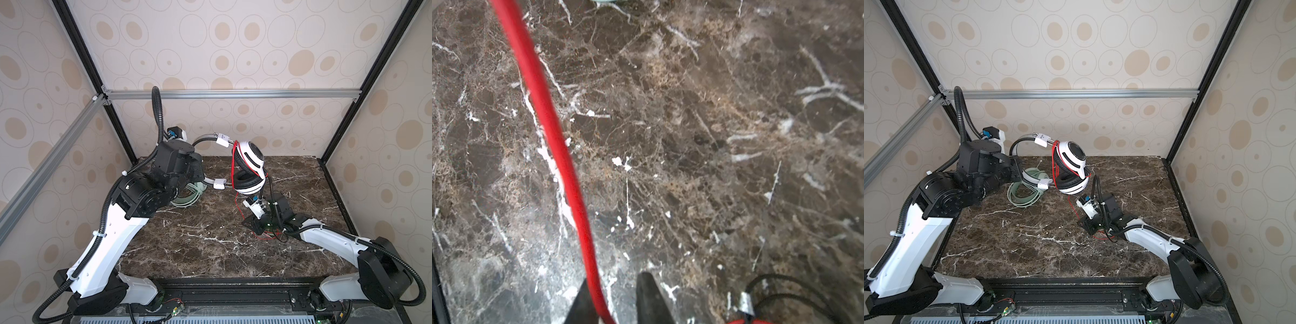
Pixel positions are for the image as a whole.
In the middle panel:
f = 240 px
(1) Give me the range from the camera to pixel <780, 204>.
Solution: It's roughly 19.8 cm from the lens.
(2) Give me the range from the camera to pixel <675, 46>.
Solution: It's roughly 26.1 cm from the lens.
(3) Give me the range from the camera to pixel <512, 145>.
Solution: It's roughly 26.5 cm from the lens.
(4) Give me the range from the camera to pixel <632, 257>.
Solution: It's roughly 20.4 cm from the lens.
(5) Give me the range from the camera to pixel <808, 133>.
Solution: It's roughly 21.0 cm from the lens.
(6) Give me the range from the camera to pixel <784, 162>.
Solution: It's roughly 20.6 cm from the lens.
